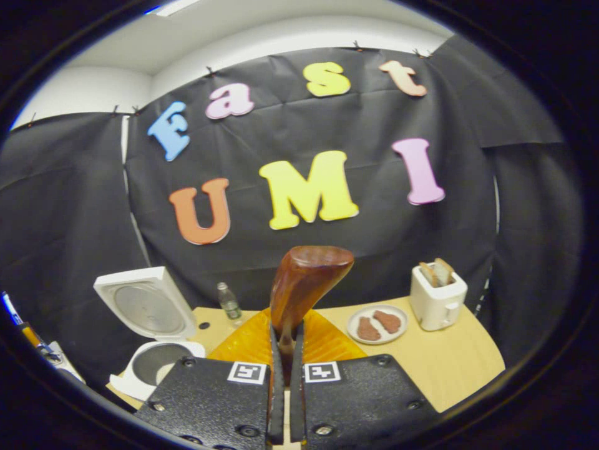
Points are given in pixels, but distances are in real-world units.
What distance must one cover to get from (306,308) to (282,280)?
2.3cm

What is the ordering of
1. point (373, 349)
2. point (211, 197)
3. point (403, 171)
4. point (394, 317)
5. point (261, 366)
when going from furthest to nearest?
point (211, 197)
point (403, 171)
point (394, 317)
point (373, 349)
point (261, 366)

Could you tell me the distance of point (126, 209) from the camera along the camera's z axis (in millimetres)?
689

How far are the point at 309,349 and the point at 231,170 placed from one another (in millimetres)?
857

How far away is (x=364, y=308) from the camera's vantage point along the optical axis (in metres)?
0.627

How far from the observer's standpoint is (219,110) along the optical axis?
30.19 inches

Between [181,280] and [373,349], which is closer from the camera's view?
[373,349]

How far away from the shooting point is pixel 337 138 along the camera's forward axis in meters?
0.767

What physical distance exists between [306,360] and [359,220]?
2.451 ft

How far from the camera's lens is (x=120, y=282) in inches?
10.74

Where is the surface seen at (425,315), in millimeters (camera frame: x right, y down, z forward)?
(378, 292, 442)

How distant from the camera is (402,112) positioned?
27.85 inches

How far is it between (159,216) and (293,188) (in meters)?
0.664

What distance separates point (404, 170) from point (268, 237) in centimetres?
66.1

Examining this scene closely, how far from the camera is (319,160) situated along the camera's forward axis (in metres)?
0.784

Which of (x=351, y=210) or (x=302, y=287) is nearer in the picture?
(x=302, y=287)

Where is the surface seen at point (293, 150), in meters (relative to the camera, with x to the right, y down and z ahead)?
(-0.020, -0.355, 0.788)

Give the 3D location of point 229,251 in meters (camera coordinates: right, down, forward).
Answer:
(-0.308, 0.132, 0.837)

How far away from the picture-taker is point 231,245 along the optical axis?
0.835 meters

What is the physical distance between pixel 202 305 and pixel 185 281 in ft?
0.564

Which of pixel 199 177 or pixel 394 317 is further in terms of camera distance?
pixel 199 177

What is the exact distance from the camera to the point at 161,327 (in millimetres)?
343

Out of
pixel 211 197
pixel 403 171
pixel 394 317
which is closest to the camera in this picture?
pixel 394 317
